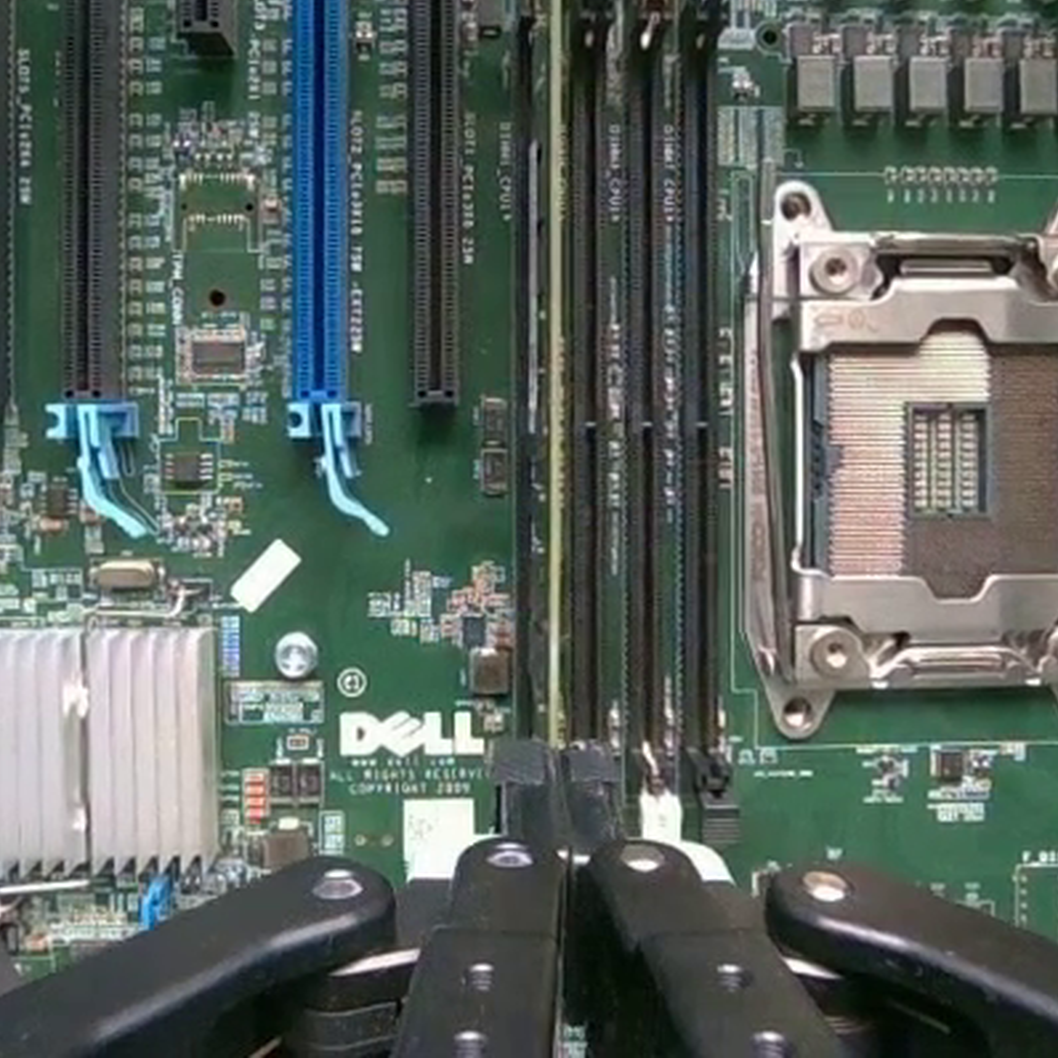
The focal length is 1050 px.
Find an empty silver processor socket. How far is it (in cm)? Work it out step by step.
Position in the image: (950, 458)
Edge pixels: (938, 235), (947, 687)
Apparent size = sqrt((947 - 938)^2 + (687 - 235)^2) = 452 px
True size ≈ 8.3 cm
Distance = focal length * true size / apparent size = 1050 * 8.3 / 452 = 19.3 cm
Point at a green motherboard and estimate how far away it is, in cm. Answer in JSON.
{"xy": [309, 634], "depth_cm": 19.2}
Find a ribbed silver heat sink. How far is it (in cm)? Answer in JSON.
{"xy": [83, 750], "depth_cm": 18.3}
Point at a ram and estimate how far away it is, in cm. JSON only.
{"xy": [562, 368], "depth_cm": 19.2}
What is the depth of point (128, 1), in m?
0.192
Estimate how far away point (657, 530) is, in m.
0.192
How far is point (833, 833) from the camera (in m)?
0.196
